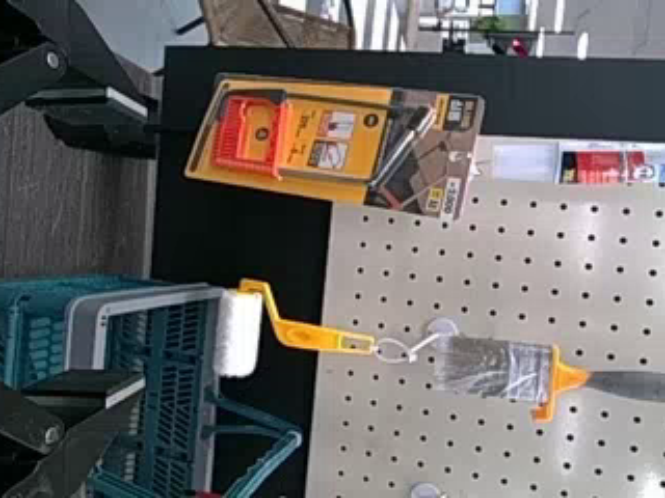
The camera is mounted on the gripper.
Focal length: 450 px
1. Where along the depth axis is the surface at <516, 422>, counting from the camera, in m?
0.459 m from the camera.
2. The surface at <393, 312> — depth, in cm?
Around 49.4 cm.
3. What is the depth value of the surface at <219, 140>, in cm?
Around 45.9 cm.
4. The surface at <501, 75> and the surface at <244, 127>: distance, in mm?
roughly 288 mm
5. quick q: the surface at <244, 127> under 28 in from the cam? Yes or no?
Yes.
